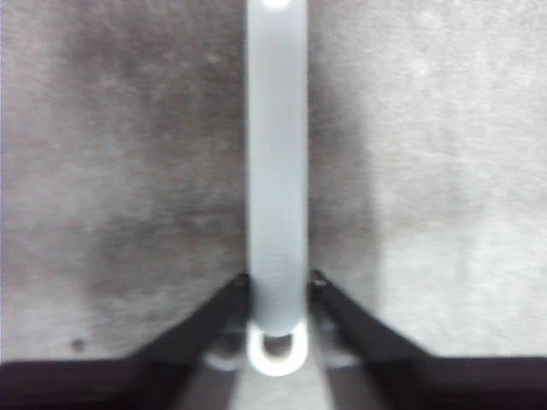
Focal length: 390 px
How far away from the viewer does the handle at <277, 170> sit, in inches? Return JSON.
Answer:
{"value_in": 4.6}
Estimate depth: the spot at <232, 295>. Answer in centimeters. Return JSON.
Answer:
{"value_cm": 11.0}
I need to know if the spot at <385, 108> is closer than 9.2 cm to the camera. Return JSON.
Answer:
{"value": false}
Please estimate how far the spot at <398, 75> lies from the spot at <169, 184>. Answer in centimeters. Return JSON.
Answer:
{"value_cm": 9.8}
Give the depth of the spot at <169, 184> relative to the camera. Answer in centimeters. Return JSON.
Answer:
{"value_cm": 13.0}
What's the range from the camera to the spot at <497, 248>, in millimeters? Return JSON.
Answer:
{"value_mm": 159}
